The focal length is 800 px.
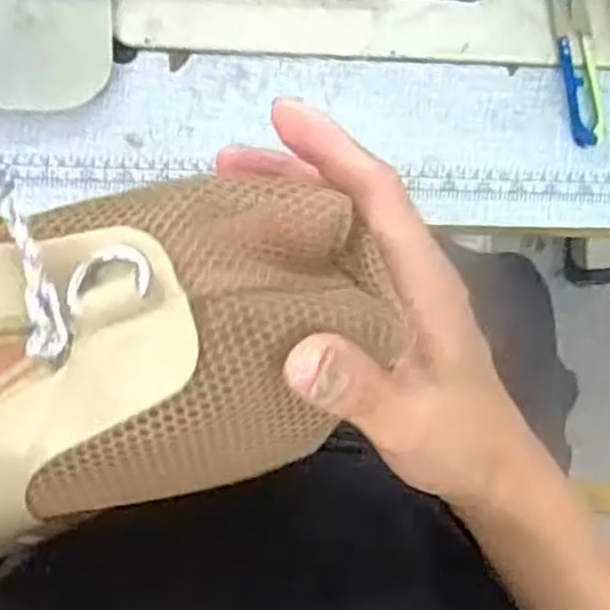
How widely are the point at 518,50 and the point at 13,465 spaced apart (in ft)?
1.519

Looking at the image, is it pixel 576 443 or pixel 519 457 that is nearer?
pixel 519 457

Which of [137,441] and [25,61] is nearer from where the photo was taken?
[137,441]

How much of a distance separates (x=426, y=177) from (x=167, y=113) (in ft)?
0.608

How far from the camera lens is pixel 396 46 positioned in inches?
22.16

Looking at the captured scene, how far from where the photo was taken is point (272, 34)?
560 mm

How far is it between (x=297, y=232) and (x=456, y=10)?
0.370m

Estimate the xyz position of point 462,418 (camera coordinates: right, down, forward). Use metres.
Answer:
(0.057, 0.041, 0.285)

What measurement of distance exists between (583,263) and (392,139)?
784 millimetres

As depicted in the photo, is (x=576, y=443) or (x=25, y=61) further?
(x=576, y=443)

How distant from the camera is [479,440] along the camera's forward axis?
0.957 ft

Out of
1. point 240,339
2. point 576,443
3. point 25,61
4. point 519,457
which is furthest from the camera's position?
point 576,443

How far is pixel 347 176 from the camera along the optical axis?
28.1cm

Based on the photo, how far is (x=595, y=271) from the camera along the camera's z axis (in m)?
1.248

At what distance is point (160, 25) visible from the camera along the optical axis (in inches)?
21.81

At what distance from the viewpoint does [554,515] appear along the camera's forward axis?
0.305 metres

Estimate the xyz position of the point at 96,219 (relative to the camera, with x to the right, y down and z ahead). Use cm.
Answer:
(-6.4, -2.6, 25.2)

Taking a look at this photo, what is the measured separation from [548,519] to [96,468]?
17.0 cm

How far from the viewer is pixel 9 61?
0.535 m

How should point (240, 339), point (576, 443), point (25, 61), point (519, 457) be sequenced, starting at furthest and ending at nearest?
1. point (576, 443)
2. point (25, 61)
3. point (519, 457)
4. point (240, 339)

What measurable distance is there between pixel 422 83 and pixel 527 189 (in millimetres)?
106

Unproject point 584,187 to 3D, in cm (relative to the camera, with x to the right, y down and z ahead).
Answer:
(20.3, -8.5, 57.6)

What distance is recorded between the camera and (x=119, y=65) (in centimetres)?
55.0
